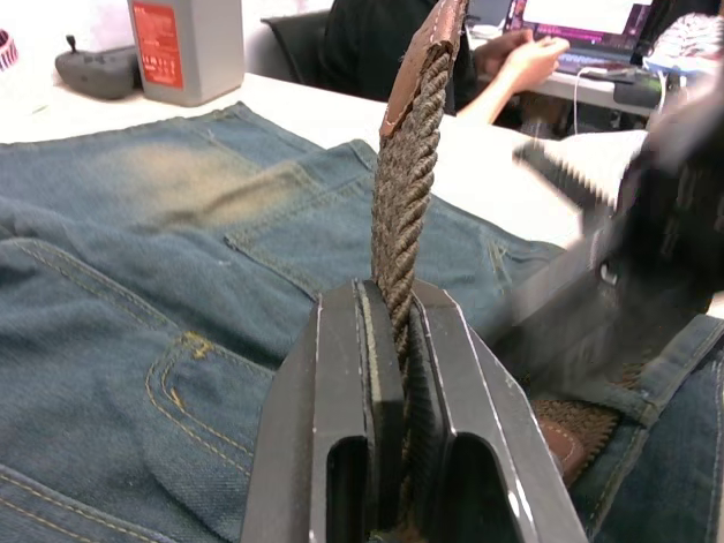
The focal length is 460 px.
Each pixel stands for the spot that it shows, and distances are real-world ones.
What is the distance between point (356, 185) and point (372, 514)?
351mm

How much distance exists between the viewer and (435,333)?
0.228 feet

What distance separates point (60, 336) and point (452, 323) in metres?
0.218

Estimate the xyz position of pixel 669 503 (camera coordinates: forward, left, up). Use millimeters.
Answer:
(178, -121, -91)

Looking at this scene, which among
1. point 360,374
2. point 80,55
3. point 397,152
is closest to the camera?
point 360,374

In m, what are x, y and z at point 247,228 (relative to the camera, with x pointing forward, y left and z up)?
(0.321, 0.081, 0.030)

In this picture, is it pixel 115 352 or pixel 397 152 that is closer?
pixel 397 152

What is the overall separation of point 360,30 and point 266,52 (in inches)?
7.30

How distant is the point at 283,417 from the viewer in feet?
0.198

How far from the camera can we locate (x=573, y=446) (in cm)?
18.4

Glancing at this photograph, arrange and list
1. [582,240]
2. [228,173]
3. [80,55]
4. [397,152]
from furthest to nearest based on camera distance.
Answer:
[80,55], [228,173], [582,240], [397,152]

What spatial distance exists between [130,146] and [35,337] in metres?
0.260

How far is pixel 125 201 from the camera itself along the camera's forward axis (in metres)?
0.342

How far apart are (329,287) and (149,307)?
0.099 meters

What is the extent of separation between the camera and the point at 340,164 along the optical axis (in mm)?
419

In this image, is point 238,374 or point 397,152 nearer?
point 397,152

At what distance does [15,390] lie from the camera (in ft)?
0.642

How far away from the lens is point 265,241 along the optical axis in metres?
0.311

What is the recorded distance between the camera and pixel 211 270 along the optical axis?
261 millimetres

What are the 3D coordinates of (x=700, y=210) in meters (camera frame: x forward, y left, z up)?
(0.123, -0.093, 0.017)

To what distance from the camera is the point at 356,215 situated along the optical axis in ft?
1.170

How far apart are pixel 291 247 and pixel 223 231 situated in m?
0.050

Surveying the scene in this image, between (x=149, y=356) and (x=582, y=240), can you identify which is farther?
(x=149, y=356)
